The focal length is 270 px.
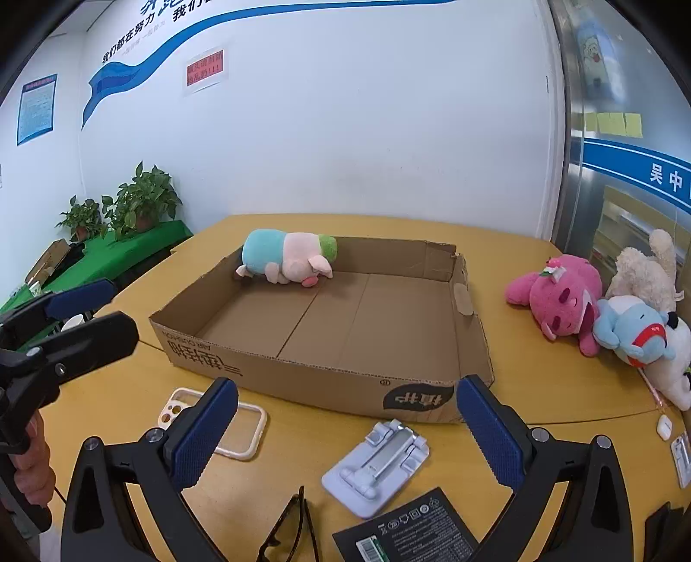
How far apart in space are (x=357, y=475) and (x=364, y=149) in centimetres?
92.4

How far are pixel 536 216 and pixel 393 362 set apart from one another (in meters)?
0.870

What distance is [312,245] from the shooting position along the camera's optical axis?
0.476 meters

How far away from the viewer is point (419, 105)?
684 millimetres

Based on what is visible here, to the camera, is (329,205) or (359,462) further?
(329,205)

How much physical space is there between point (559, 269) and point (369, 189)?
2.348 ft

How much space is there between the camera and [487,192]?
0.789 m

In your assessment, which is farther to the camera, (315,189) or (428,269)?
(315,189)

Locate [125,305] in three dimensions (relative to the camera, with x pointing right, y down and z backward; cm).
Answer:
(-55.4, 1.4, -50.0)

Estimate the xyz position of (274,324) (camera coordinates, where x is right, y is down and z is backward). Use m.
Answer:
(-0.117, 0.040, -0.426)

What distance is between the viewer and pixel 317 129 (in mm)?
812

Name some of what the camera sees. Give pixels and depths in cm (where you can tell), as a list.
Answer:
- shallow cardboard box [311, 385]: 26.9 cm
- clear phone case [241, 431]
- pale folding phone stand [375, 463]: 21.9 cm
- blue plush [630, 332]
- beige plush [647, 273]
- black box [406, 535]

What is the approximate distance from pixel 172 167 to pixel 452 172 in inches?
50.57

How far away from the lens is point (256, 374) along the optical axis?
11.19 inches

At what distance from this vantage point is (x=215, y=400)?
0.086 m

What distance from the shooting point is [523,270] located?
0.583 meters

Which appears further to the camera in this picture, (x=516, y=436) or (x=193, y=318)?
(x=193, y=318)

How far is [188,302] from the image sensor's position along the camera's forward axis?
1.267ft
